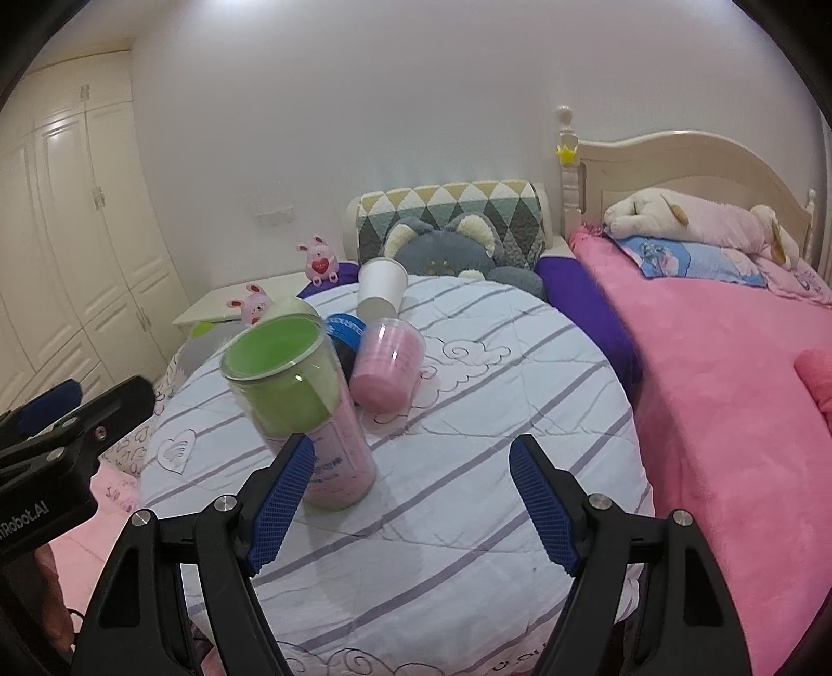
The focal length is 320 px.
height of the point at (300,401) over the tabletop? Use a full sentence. The point at (300,401) is 10.2 centimeters above the tabletop.
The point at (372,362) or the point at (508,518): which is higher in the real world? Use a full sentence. The one that's higher is the point at (372,362).
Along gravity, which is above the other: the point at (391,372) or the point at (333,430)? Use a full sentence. The one that's higher is the point at (333,430).
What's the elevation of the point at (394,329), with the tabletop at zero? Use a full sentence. Measured up from the tabletop, the point at (394,329) is at 5.7 centimeters.
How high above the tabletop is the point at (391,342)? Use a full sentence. Relative to the tabletop, the height of the point at (391,342) is 5.2 centimeters.
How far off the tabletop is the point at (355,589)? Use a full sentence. Relative to the tabletop, the height of the point at (355,589) is 0.0 centimeters.
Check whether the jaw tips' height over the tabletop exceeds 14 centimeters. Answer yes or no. No
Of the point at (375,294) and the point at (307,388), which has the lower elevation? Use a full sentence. The one that's lower is the point at (375,294).
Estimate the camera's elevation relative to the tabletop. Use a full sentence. The lens's height over the tabletop is 20.4 centimeters.
